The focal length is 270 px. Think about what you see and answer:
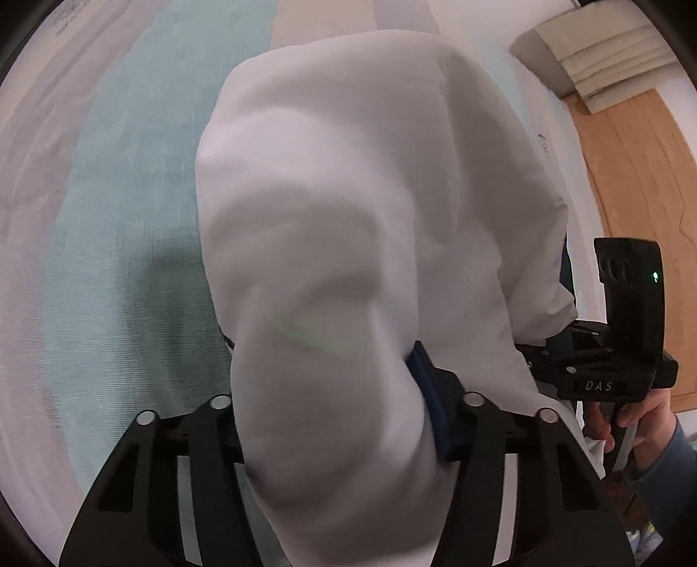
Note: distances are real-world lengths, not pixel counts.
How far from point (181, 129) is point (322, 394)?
17.4 centimetres

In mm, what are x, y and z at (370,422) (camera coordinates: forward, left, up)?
(67, -7, -36)

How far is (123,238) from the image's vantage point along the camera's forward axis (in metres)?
0.11

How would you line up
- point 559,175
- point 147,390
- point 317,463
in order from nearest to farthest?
point 317,463 → point 147,390 → point 559,175

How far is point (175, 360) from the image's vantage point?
11.4cm

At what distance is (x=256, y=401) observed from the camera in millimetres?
69

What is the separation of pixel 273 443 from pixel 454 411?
56mm

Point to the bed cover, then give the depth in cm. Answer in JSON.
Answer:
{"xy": [131, 175], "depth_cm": 11.1}

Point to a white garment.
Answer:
[370, 183]

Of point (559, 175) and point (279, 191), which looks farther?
point (559, 175)

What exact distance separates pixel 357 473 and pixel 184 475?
109 millimetres

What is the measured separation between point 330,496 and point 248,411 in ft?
0.12

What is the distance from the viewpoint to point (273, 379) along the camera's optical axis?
69 mm

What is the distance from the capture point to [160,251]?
11.7 centimetres

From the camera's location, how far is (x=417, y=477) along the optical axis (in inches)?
2.63

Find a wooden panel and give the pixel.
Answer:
[645,196]

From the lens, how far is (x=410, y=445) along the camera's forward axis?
0.226 ft

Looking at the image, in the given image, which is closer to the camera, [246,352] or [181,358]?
[246,352]

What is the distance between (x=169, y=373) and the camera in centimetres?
11.1

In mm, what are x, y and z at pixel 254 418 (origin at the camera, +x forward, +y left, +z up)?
(69, 26, -37)
